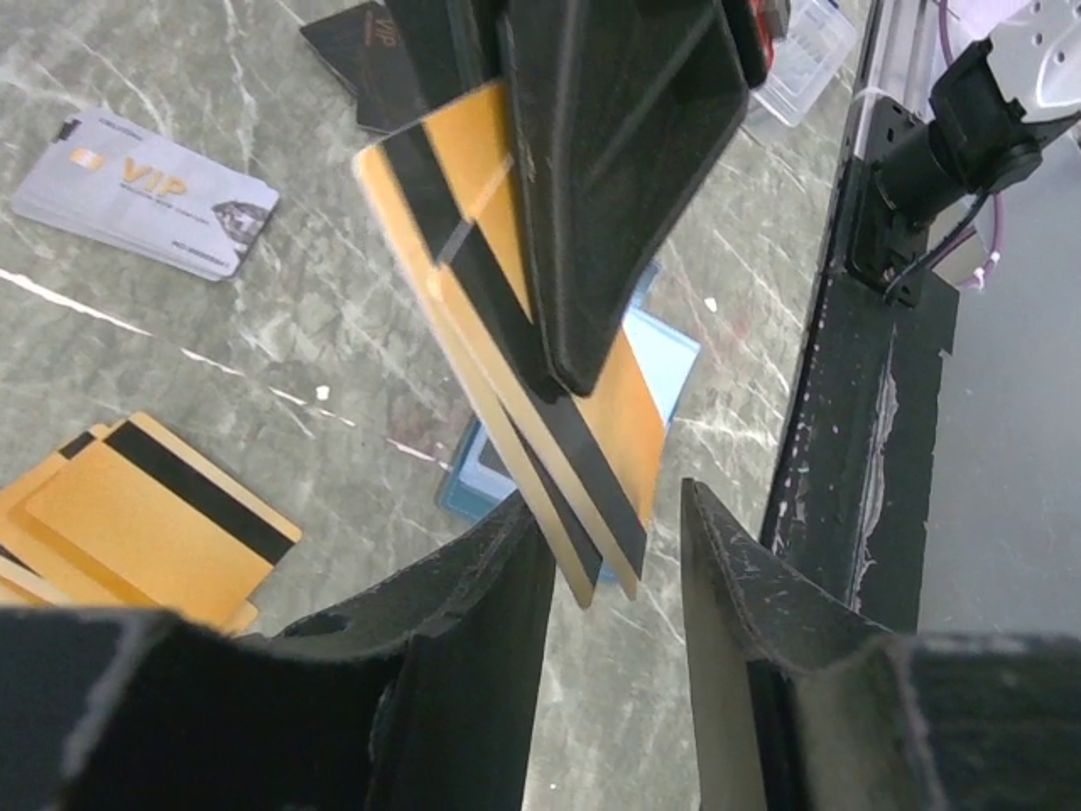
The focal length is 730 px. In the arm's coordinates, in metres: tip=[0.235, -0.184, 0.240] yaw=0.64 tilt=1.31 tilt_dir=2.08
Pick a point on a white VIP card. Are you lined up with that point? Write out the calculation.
White VIP card: at (120, 186)
Going straight down, the gripper lands at: (614, 498)
Gap right in the image ≈ -0.163 m
Gap up in the image ≈ 0.179 m
Image right, in the arm's axes = (cos(yaw), sin(yaw)) = (cos(0.64), sin(0.64)) = (0.802, 0.597)
Image up, in the arm's axes = (-sin(yaw), cos(yaw)) = (-0.597, 0.802)
Move = gap right * image right + gap up * image up = -0.163 * (0.802, 0.597) + 0.179 * (-0.597, 0.802) = (-0.238, 0.046) m
Target = tip + move = (0.235, -0.184) + (-0.238, 0.046) = (-0.003, -0.138) m
Length of the move = sqrt((-0.238)^2 + 0.046^2) = 0.242 m
Lined up (within 0.02 m)? 0.242 >= 0.02, so no
